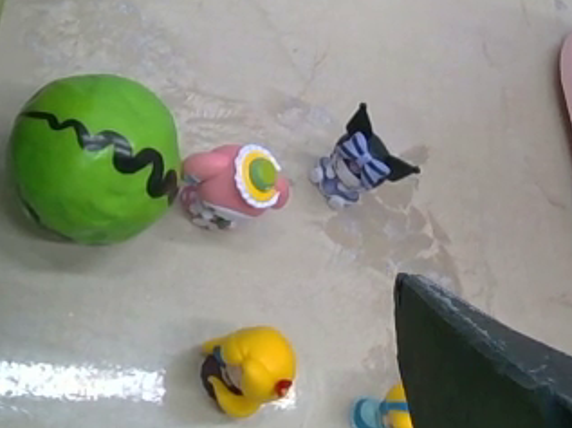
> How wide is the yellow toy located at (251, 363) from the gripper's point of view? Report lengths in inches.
Somewhere near 1.3 inches.
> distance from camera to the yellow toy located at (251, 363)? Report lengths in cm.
Estimated at 31.6 centimeters.
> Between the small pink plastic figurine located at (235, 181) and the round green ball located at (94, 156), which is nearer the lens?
Pretty sure it's the round green ball.
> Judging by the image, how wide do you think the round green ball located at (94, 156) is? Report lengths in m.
Probably around 0.075 meters.
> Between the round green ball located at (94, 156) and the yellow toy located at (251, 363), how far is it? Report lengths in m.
The distance is about 0.116 meters.
